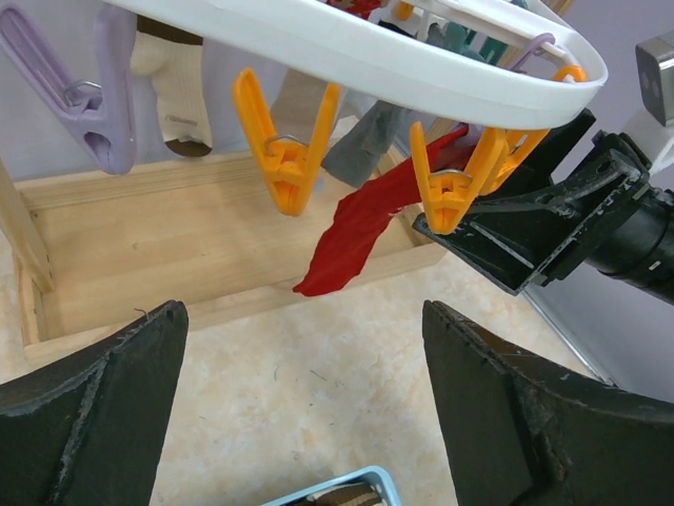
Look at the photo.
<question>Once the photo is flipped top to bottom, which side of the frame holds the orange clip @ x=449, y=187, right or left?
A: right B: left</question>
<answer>A</answer>
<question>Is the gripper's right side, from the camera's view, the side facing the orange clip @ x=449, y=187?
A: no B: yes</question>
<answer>B</answer>
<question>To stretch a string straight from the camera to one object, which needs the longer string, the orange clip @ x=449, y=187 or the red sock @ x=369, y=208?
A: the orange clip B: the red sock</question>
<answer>B</answer>
